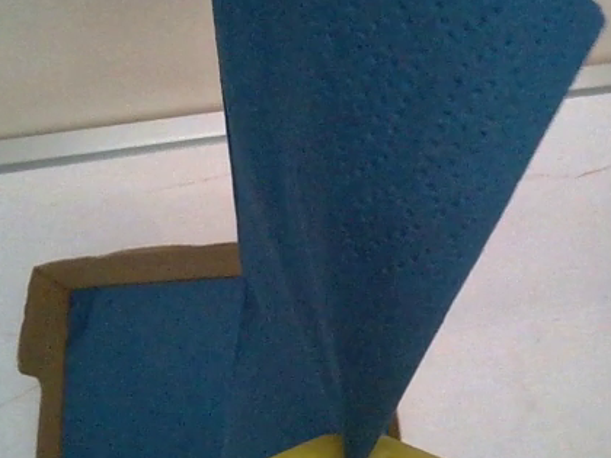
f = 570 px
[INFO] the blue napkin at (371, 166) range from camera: 7 cm
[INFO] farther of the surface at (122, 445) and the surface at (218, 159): the surface at (218, 159)
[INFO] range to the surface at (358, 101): 7 cm
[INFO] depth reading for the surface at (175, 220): 41 cm
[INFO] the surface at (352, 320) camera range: 8 cm
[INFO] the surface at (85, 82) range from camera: 42 cm
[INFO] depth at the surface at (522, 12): 7 cm
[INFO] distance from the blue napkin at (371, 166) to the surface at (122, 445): 34 cm
